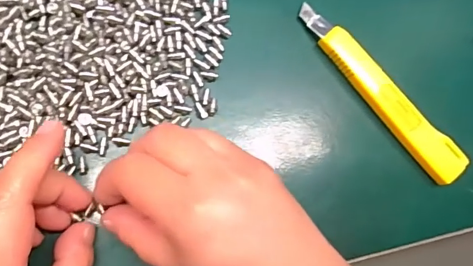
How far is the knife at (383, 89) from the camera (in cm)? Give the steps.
Edge pixels: (299, 11), (459, 177)
Physical size across the view ≈ 13.8 cm
Apparent size = √((459 − 299)² + (177 − 11)²) = 231 px
Focal length ≈ 410 px
Distance from the camera = focal length × physical size / apparent size = 410 × 13.8 / 231 = 24.5 cm
